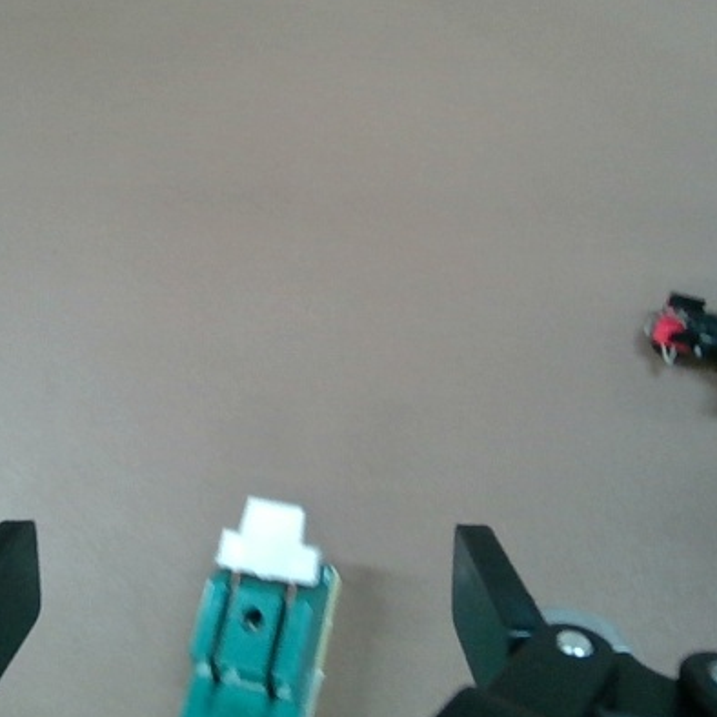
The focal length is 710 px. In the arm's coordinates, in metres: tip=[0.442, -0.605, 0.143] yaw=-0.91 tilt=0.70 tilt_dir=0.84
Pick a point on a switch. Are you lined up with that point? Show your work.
Switch: at (257, 652)
Spot straight below the gripper: (309, 638)
Offset right in the picture ≈ -0.019 m
Offset up in the picture ≈ -0.004 m
Picture right, in the arm's axes = (cos(yaw), sin(yaw)) = (cos(-0.91), sin(-0.91)) = (0.614, -0.790)
Picture up, in the arm's axes = (-sin(yaw), cos(yaw)) = (0.790, 0.614)
Move = offset right × picture right + offset up × picture up = -0.019 × (0.614, -0.790) + (-0.004) × (0.790, 0.614) = (-0.015, 0.013) m
New position = tip + move = (0.442, -0.605) + (-0.015, 0.013) = (0.427, -0.592) m
Length of the move = √((-0.015)² + 0.013²) = 0.01985 m
Lined up (within 0.02 m)? 0.01985 < 0.02, so yes
